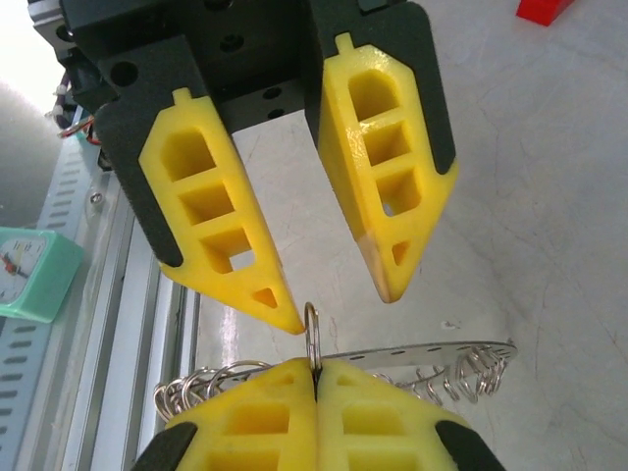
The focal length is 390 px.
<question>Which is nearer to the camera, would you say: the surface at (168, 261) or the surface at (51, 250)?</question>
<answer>surface at (168, 261)</answer>
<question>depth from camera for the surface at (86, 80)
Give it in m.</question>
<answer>0.108</answer>
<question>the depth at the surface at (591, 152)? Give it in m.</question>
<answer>0.280</answer>
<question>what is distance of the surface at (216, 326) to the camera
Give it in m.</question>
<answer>0.261</answer>
